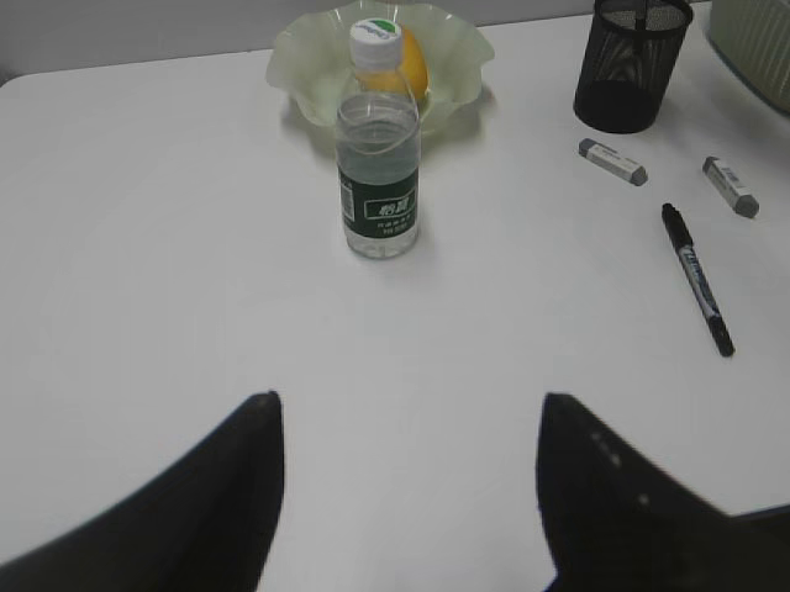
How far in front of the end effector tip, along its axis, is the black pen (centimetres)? 34.3 cm.
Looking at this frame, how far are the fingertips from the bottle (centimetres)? 29.4 cm.
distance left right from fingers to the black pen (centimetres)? Right by 21.3 cm.
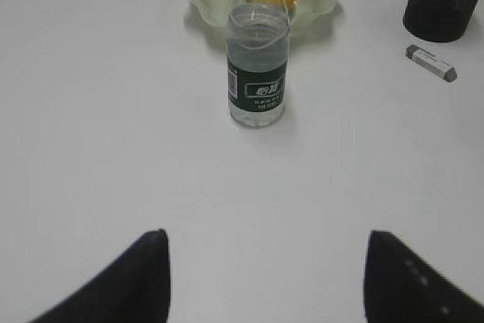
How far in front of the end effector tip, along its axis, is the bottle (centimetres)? 29.6 cm.
